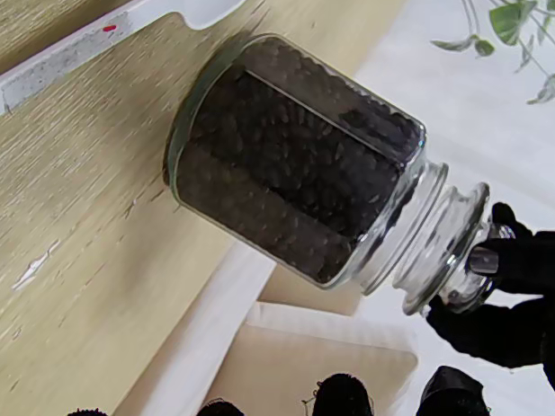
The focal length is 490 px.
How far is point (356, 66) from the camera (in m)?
0.757
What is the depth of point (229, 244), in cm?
60.7
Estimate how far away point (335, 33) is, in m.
0.500
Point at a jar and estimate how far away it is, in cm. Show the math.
Location: (299, 167)
Edge pixels: (188, 95), (464, 261)
Size in the image = √((464 − 188)² + (261 − 95)²) = 322 px
Physical size ≈ 17.4 cm
Depth = focal length × physical size / size in the image = 490 × 17.4 / 322 = 26.5 cm
